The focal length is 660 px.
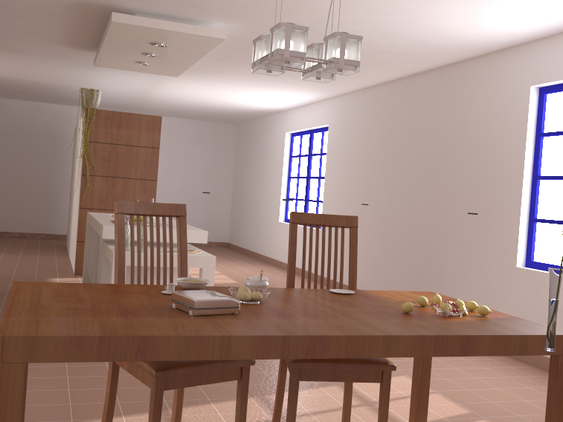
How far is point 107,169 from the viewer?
7979mm

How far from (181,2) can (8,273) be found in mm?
4331

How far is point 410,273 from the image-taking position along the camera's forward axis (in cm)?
669

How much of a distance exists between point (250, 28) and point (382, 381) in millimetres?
3611

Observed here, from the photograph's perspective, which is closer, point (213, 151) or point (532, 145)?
point (532, 145)

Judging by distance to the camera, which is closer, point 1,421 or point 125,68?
point 1,421

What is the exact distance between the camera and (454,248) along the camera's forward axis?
236 inches

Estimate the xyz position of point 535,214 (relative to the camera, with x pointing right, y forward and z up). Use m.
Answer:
(1.99, 5.17, -0.03)

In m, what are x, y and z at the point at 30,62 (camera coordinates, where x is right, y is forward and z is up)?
(-3.01, 7.93, 1.78)

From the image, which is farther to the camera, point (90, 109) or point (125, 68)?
point (90, 109)

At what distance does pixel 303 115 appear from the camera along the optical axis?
983cm

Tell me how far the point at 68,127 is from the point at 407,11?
905 cm

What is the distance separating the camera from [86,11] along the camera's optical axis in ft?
17.5

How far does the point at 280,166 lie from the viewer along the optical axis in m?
10.7

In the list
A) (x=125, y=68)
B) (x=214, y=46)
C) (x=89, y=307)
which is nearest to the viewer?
(x=89, y=307)

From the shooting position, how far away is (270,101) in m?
9.65

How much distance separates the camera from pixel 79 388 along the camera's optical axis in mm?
3618

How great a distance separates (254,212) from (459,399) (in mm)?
8125

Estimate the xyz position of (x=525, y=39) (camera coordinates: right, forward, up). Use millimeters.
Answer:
(1908, 5122, 1346)

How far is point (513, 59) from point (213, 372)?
404cm

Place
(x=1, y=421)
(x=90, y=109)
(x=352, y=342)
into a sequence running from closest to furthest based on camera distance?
(x=1, y=421)
(x=352, y=342)
(x=90, y=109)

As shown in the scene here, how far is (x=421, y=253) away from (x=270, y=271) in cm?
360

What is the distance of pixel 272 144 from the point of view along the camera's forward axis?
36.5 ft
